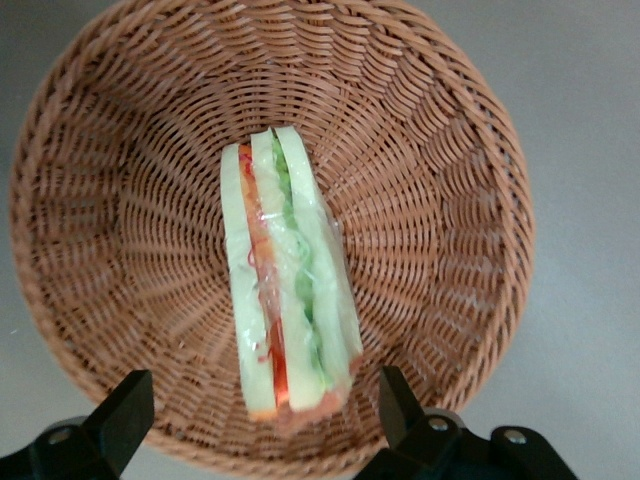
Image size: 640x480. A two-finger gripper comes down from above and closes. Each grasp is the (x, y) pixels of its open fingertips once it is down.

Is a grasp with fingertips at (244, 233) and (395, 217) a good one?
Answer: No

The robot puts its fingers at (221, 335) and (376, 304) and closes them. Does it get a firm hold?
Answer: Yes

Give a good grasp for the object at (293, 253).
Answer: [[209, 313], [379, 284]]

